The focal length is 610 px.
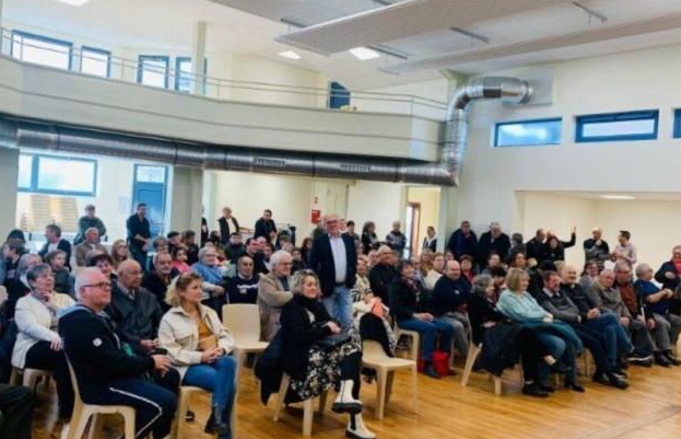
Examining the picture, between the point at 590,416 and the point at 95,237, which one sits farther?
the point at 95,237

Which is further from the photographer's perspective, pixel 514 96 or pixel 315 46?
pixel 514 96

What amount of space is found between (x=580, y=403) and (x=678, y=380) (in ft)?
5.58

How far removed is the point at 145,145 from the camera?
998 cm

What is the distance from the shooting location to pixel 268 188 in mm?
13820

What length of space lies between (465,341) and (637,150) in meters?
5.45

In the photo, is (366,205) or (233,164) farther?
(366,205)

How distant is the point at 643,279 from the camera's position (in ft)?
23.8

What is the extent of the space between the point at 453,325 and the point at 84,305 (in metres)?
3.72

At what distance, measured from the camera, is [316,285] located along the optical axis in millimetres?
4179

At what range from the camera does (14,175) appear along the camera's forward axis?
907cm

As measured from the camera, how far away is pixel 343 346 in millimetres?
4009

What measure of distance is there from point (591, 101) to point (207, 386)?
8736 millimetres

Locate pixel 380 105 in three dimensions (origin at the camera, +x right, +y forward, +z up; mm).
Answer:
(913, 13750, 2570)

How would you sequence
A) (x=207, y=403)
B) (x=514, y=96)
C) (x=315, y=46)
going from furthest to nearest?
(x=514, y=96) → (x=315, y=46) → (x=207, y=403)

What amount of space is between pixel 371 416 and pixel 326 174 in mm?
7085

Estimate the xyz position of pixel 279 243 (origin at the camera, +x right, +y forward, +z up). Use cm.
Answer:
(-91, 898, -36)

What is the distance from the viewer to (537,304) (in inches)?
223

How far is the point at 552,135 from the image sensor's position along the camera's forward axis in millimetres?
10645

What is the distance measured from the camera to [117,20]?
11541 mm

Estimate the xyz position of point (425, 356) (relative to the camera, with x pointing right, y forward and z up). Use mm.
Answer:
(811, 5795, -1300)

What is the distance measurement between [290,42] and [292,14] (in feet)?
1.35

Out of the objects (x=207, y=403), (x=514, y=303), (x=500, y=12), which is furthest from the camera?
(x=500, y=12)
